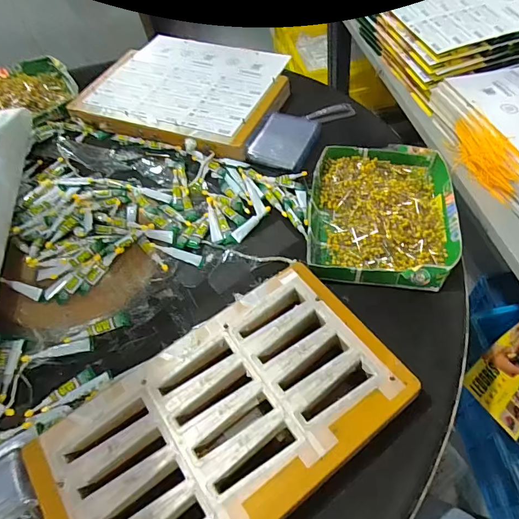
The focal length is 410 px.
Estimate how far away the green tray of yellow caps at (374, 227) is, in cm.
62.8
